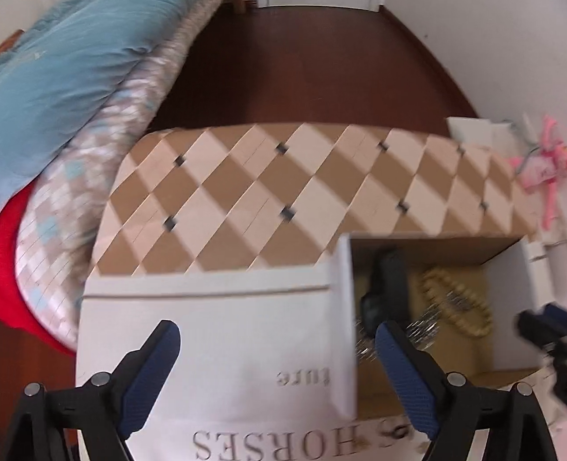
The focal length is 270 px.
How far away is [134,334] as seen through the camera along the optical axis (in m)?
0.215

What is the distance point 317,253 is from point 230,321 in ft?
0.326

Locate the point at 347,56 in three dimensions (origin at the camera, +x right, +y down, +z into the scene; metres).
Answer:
(0.339, -0.912, 1.179)

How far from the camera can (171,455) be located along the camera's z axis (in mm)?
165

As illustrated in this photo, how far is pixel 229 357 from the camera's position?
20.8 centimetres

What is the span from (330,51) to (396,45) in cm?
49.4

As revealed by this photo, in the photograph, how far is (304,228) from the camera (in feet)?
0.847

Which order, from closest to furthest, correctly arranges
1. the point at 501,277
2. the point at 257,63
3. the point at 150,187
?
the point at 501,277, the point at 150,187, the point at 257,63

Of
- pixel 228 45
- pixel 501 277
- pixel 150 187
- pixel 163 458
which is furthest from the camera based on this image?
pixel 228 45

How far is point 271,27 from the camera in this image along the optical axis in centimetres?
136.7

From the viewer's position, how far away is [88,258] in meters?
0.282

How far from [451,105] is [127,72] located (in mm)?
1324

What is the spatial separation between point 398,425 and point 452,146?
1.108 ft

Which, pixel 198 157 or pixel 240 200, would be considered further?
pixel 198 157

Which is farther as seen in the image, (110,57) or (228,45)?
(228,45)

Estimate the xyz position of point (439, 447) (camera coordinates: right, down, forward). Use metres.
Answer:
(0.038, 0.051, 0.041)

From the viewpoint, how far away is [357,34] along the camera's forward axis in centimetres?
132.3

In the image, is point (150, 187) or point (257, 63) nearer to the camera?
point (150, 187)

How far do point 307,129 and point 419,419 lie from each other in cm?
31.0

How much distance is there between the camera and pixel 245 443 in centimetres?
17.4

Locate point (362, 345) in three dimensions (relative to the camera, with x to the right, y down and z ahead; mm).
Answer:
(68, 96, 208)

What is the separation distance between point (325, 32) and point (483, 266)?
1.655 metres

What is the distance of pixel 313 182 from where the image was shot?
0.919 ft
